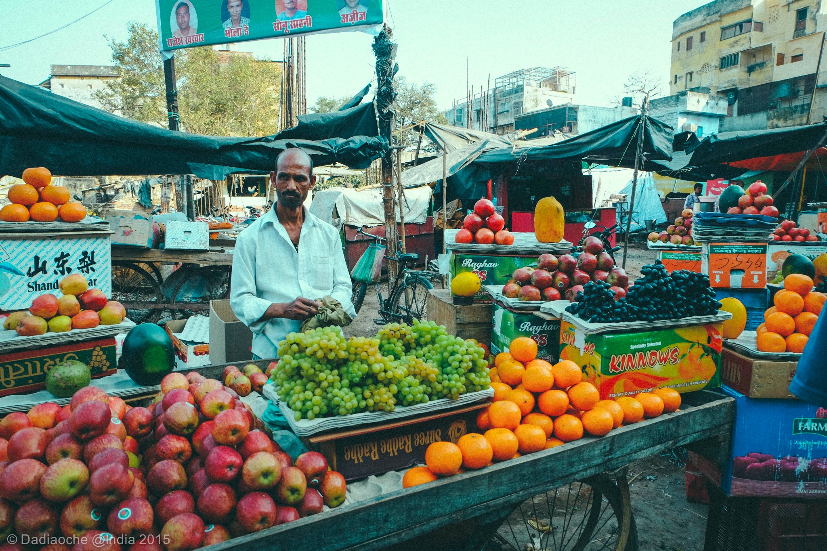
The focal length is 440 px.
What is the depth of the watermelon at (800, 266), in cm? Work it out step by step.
Edge pixels: (781, 269), (815, 269)
Real size ≈ 31.9 cm
Size in pixels = 815 − 781 = 34 px
Distance = focal length × real size ÷ size in pixels = 440 × 31.9 ÷ 34 = 412.8 cm
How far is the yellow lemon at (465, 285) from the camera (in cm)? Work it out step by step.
Edge pixels: (450, 284), (480, 284)
Real size ≈ 21.4 cm
Size in pixels = 480 − 450 = 30 px
Distance = focal length × real size ÷ size in pixels = 440 × 21.4 ÷ 30 = 313.9 cm
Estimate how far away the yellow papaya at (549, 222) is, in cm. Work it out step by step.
Edge pixels: (549, 196), (549, 242)
Real size ≈ 38.1 cm
Size in pixels = 242 − 196 = 46 px
Distance = focal length × real size ÷ size in pixels = 440 × 38.1 ÷ 46 = 364.4 cm
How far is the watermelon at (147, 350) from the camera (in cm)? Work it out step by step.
Edge pixels: (147, 322), (147, 385)
Real size ≈ 31.0 cm
Size in pixels = 385 − 322 = 63 px
Distance = focal length × real size ÷ size in pixels = 440 × 31.0 ÷ 63 = 216.5 cm
